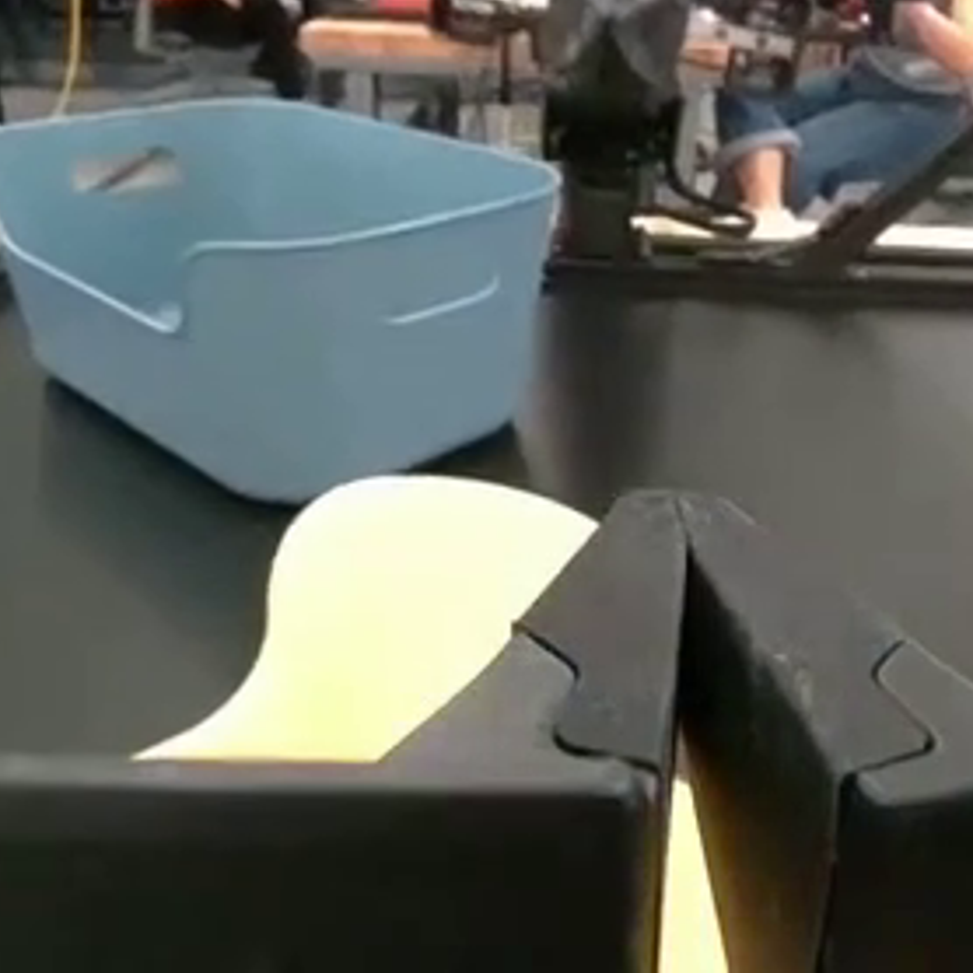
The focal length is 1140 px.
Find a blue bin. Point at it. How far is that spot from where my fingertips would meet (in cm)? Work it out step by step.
Where the fingertips would meet: at (675, 554), depth ≈ 11.0 cm
Blue bin: at (274, 253), depth ≈ 42.6 cm
Ahead = object depth - fingertip depth = 42.6 - 11.0 = 31.6 cm
Right of the fingertips ≈ -12.1 cm
Down from the fingertips ≈ -5.8 cm
Straight-line distance = √(ahead² + right² + down²) = √(31.6² + (-12.1)² + (-5.8)²) = 34.3 cm
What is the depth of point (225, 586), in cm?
43.6
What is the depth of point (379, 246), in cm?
45.3
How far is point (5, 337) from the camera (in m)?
0.667
